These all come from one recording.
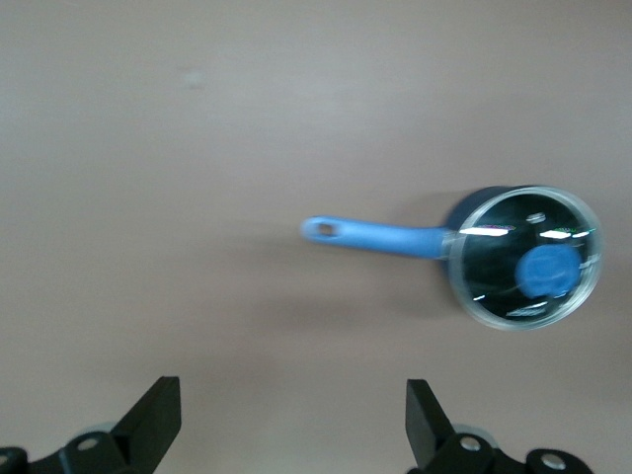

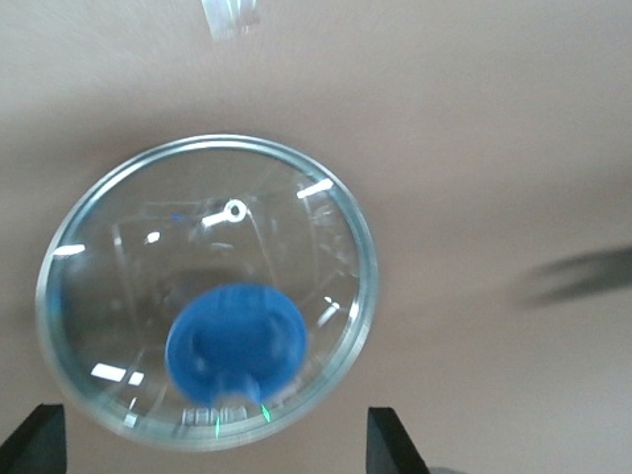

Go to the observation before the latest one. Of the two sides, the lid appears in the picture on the right.
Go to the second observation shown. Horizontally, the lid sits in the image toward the left.
